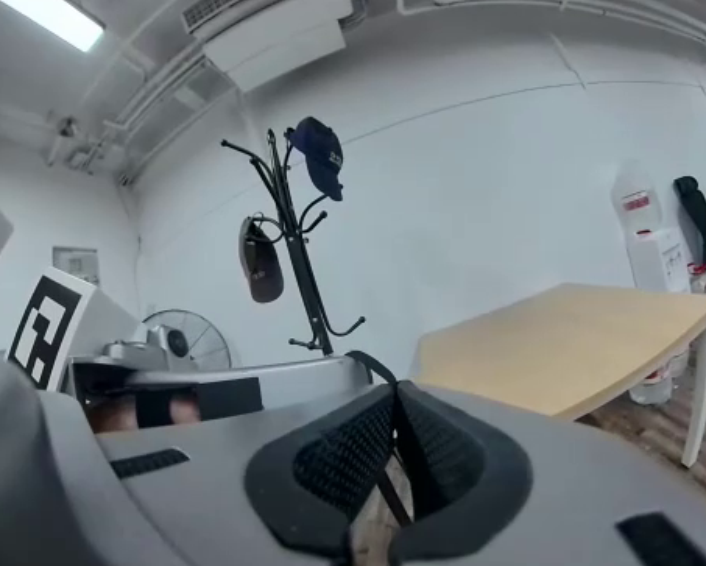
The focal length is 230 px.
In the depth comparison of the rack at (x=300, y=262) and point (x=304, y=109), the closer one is the rack at (x=300, y=262).
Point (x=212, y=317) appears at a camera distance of 1.98 metres.
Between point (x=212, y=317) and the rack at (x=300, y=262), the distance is 1.69 metres.
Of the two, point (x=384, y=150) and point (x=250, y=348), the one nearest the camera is point (x=384, y=150).
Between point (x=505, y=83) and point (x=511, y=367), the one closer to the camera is point (x=511, y=367).
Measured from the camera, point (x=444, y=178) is 1.39 metres away.
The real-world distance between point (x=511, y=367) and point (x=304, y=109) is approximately 2.17 metres.
